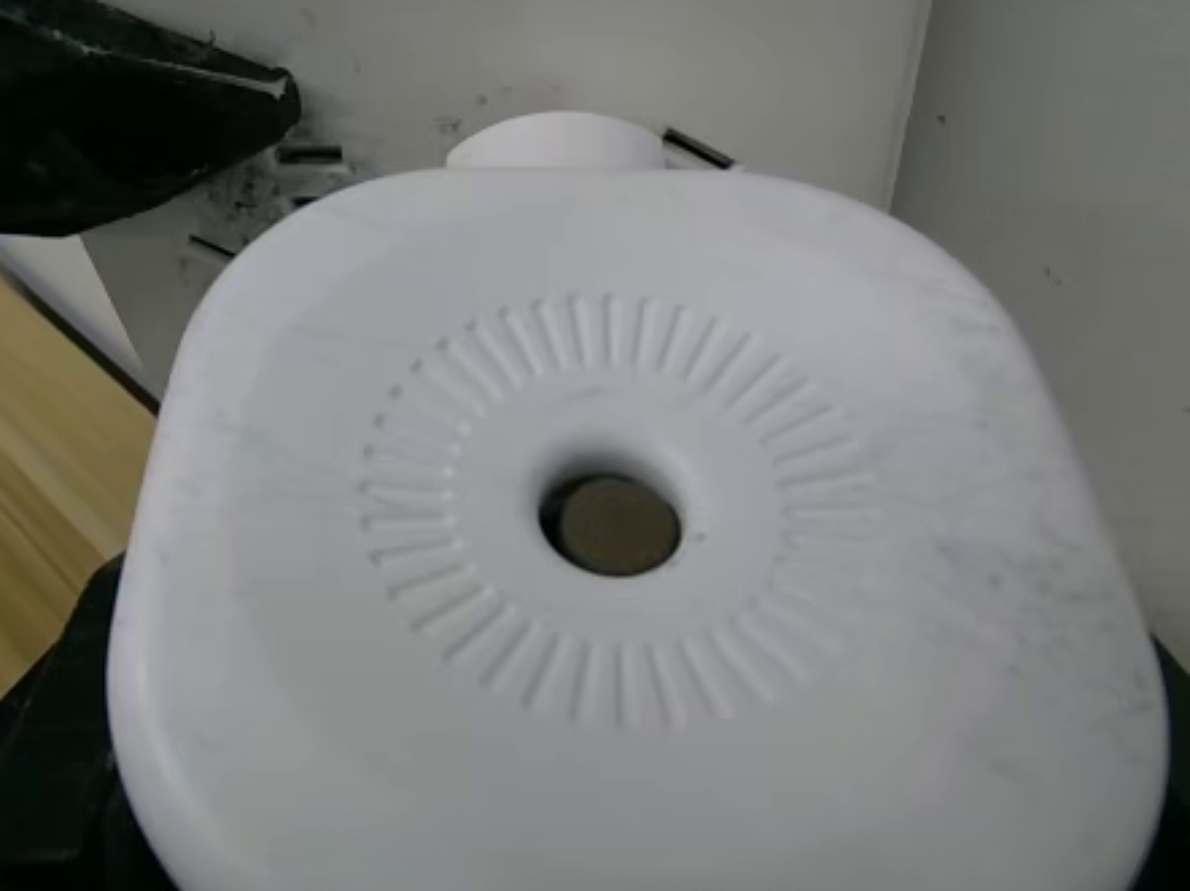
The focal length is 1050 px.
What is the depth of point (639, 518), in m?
0.065
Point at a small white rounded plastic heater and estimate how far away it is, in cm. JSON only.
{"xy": [636, 671], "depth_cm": 5.8}
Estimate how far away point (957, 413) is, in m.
0.066
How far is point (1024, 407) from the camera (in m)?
0.066
